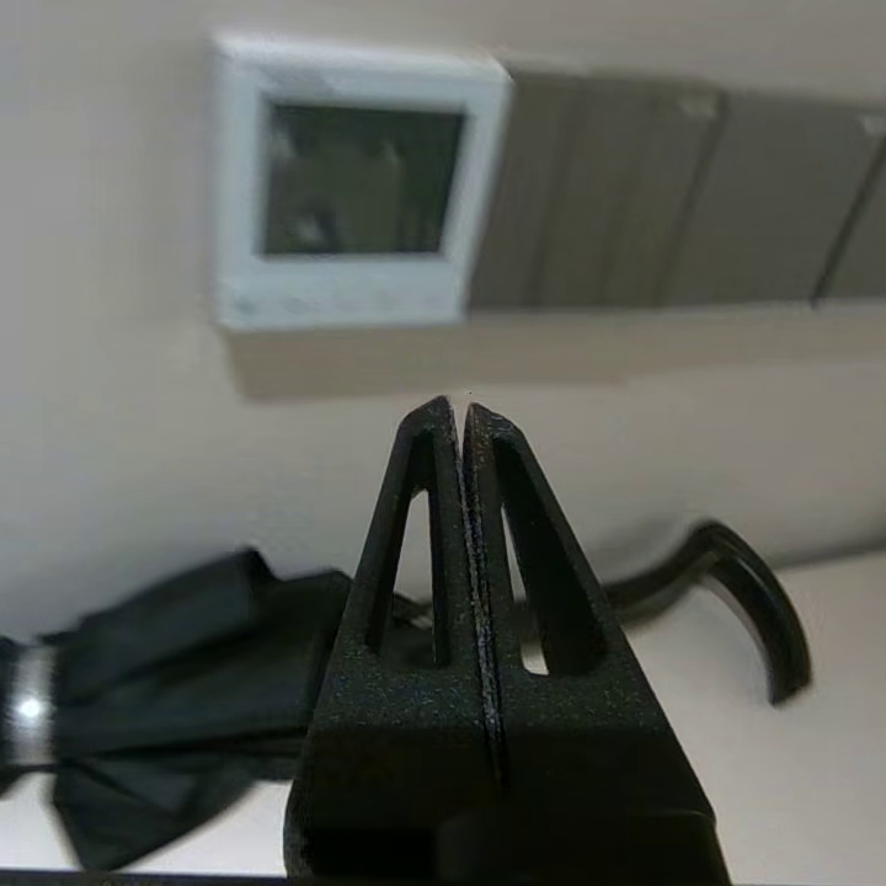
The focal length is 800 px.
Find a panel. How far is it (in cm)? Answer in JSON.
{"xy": [356, 177], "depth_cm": 24.4}
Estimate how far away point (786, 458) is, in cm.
43.8
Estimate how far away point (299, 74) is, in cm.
22.0
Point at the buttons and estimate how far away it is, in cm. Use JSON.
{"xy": [342, 302], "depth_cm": 26.9}
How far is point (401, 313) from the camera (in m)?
0.279
